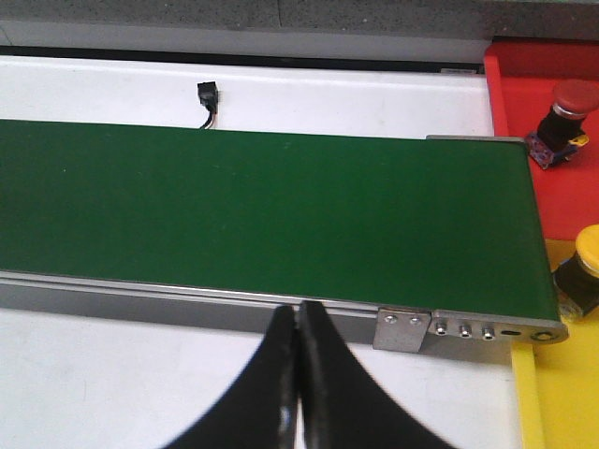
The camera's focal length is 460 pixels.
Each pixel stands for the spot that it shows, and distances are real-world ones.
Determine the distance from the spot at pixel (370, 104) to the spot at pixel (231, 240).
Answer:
25.6 cm.
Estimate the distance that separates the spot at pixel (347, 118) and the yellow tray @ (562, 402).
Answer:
31.7 cm.
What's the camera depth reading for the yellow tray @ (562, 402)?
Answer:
31.4 cm.
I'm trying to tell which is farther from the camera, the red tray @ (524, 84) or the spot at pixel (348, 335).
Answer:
The red tray @ (524, 84).
